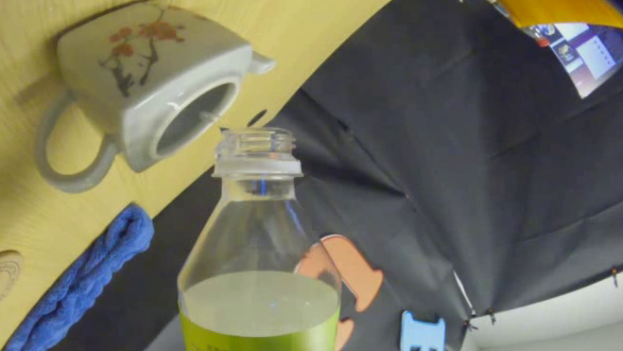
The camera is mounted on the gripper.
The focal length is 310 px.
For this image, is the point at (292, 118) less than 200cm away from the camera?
Yep.
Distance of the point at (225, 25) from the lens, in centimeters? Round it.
25cm.
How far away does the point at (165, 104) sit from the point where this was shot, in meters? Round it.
0.08m.
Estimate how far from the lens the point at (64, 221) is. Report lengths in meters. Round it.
0.22m.
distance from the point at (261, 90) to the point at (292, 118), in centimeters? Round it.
46cm.
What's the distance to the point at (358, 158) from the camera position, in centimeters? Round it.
102cm.
